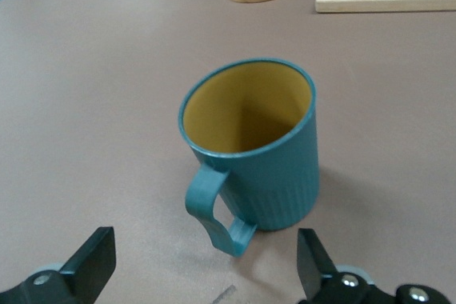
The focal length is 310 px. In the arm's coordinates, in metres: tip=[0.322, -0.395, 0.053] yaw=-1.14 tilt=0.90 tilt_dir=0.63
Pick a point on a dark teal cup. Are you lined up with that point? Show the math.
Dark teal cup: at (247, 118)
Spot straight below the gripper: (235, 285)
Offset right in the image ≈ 0.028 m
Offset up in the image ≈ 0.098 m
Image right, in the arm's axes = (cos(yaw), sin(yaw)) = (cos(-1.14), sin(-1.14)) = (0.418, -0.909)
Image up, in the arm's axes = (-sin(yaw), cos(yaw)) = (0.909, 0.418)
Move = offset right × image right + offset up × image up = 0.028 × (0.418, -0.909) + 0.098 × (0.909, 0.418) = (0.101, 0.016) m
Target = tip + move = (0.322, -0.395) + (0.101, 0.016) = (0.423, -0.379) m
Length of the move = √(0.101² + 0.016²) = 0.102 m
Lined up (within 0.02 m)? 0.102 ≥ 0.02, so no
